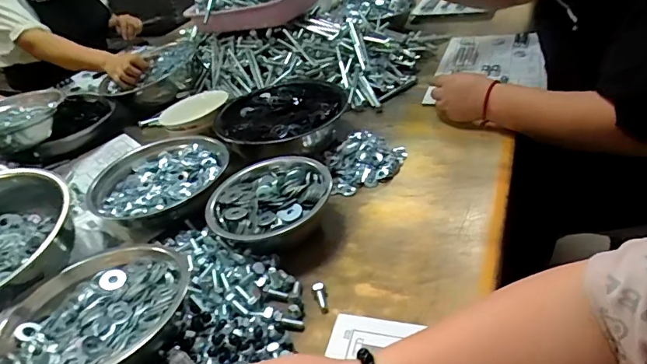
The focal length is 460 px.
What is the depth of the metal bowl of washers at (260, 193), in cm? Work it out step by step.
Edge pixels: (205, 220), (332, 178)
Real size ≈ 18.8 cm
Apparent size = sqrt((332 - 205)^2 + (220 - 178)^2) = 134 px
Distance = focal length * real size / apparent size = 460 * 18.8 / 134 = 64.5 cm
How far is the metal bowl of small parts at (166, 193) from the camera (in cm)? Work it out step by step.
Edge pixels: (97, 217), (226, 146)
Real size ≈ 23.9 cm
Apparent size = sqrt((226 - 97)^2 + (217 - 146)^2) = 147 px
Distance = focal length * real size / apparent size = 460 * 23.9 / 147 = 74.8 cm
